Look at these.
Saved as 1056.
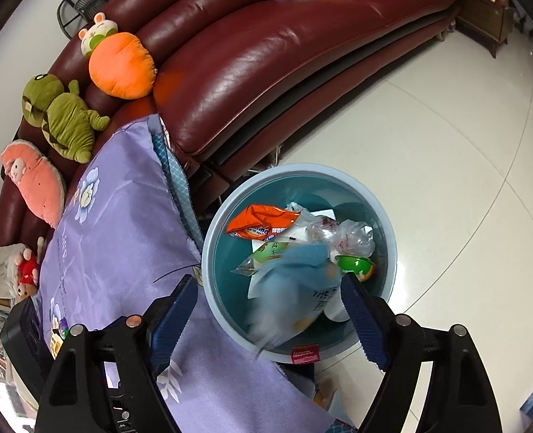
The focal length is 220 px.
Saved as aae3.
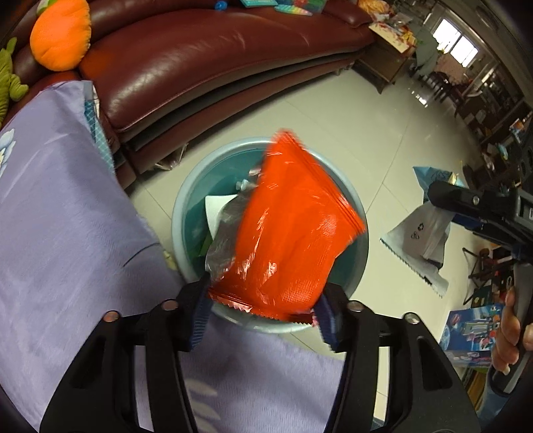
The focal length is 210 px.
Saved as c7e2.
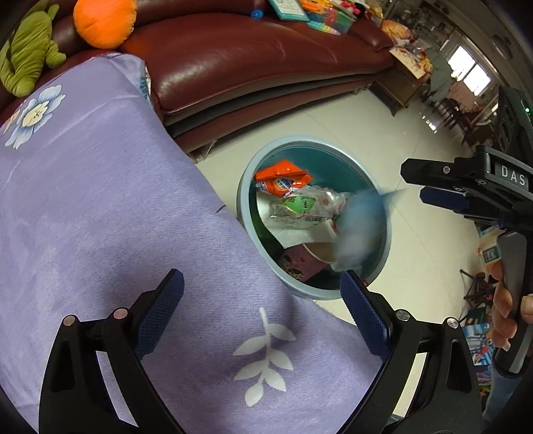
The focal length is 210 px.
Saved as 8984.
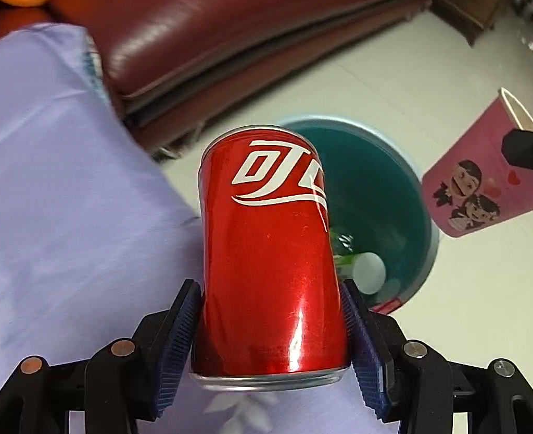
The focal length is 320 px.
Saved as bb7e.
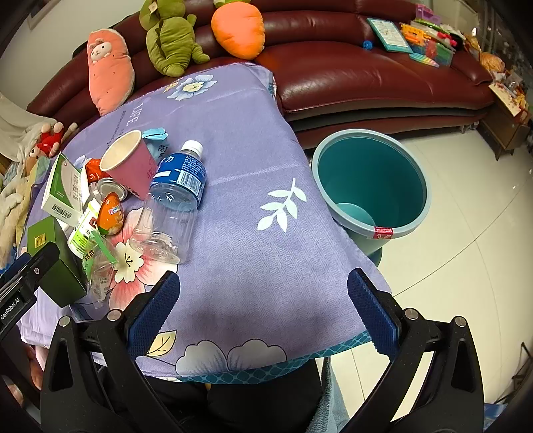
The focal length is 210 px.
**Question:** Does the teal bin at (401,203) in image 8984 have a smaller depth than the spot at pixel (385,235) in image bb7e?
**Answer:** no

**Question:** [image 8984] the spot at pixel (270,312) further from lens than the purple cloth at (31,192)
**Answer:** no

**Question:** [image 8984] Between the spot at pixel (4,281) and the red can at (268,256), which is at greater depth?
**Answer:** the spot at pixel (4,281)

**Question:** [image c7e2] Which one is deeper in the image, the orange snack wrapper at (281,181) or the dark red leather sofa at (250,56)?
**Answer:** the dark red leather sofa

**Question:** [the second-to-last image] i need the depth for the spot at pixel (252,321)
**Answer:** 8.8 centimeters

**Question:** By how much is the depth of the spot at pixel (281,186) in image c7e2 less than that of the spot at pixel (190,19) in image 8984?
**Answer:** 18.1 centimeters

